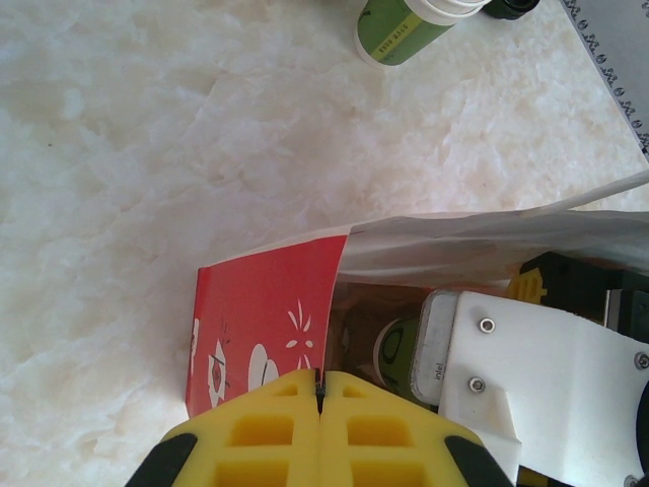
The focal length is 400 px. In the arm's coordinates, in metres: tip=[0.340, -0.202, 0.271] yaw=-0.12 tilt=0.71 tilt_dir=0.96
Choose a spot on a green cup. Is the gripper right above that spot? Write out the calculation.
Green cup: pixel (395, 29)
Spot straight below the gripper: (201, 333)
Gap right in the image ≈ 0.145 m
Gap up in the image ≈ 0.267 m
Image right, in the arm's axes = (cos(yaw), sin(yaw)) = (cos(-0.12), sin(-0.12)) = (0.993, -0.120)
Image up, in the arm's axes = (-sin(yaw), cos(yaw)) = (0.120, 0.993)
Move = gap right × image right + gap up × image up = 0.145 × (0.993, -0.120) + 0.267 × (0.120, 0.993) = (0.176, 0.248) m
Goal = tip + move = (0.340, -0.202) + (0.176, 0.248) = (0.516, 0.046) m
Distance to move = √(0.176² + 0.248²) = 0.304 m
Lined up (within 0.02 m)? 0.304 ≥ 0.02, so no
